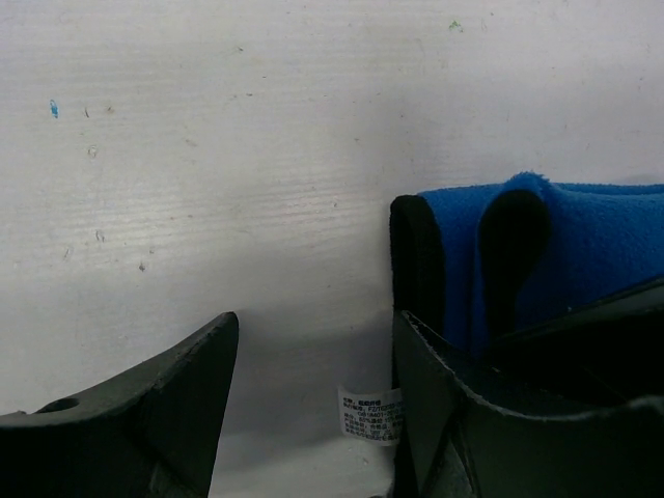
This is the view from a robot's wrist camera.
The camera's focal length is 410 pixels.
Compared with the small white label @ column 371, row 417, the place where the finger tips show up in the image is higher.
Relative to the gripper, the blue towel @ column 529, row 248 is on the right.
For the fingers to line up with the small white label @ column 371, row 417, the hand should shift 0.021 metres right.
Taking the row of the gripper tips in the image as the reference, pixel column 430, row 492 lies below it.
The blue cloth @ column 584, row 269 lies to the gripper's right.
